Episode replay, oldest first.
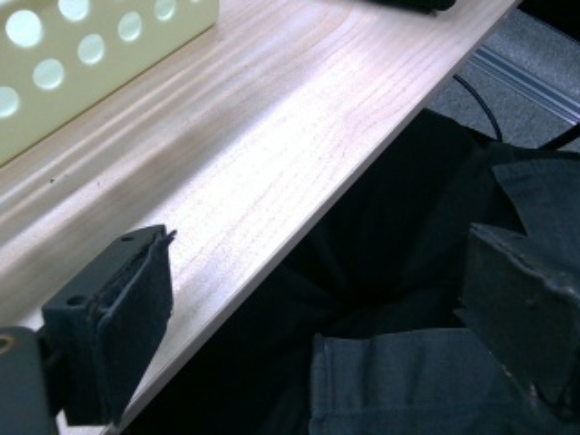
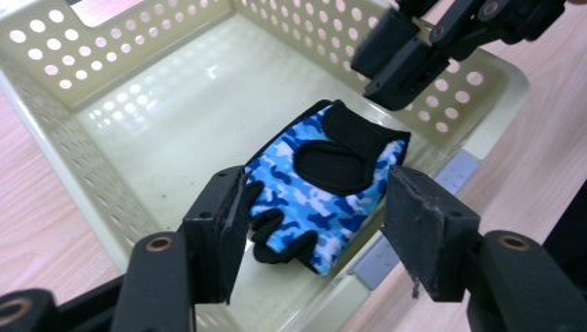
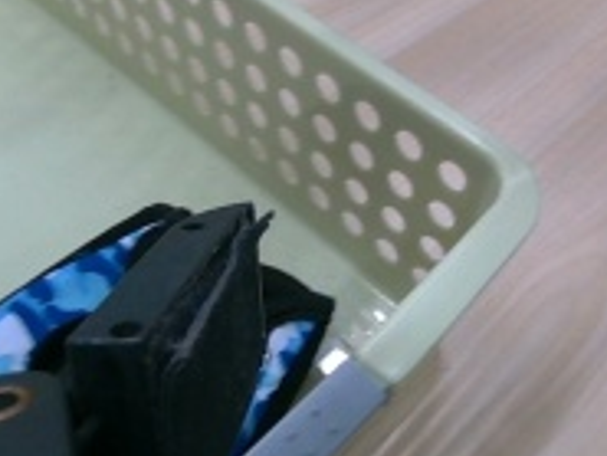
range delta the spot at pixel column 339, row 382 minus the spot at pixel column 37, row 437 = 69 millimeters.
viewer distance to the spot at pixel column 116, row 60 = 302 millimeters.
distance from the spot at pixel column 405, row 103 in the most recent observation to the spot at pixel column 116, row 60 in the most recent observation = 160 millimeters.
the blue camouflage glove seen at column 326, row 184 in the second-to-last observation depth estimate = 194 millimeters.
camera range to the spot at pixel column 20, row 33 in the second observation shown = 212 millimeters.
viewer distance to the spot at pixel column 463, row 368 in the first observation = 196 millimeters.
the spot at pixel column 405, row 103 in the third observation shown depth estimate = 182 millimeters.
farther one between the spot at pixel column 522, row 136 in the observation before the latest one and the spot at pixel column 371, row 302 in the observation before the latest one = The spot at pixel column 522, row 136 in the observation before the latest one.
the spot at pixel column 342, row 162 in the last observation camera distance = 217 millimeters.
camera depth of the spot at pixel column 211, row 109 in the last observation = 264 millimeters.
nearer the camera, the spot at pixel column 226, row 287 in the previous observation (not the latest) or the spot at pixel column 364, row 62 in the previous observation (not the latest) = The spot at pixel column 226, row 287 in the previous observation (not the latest).
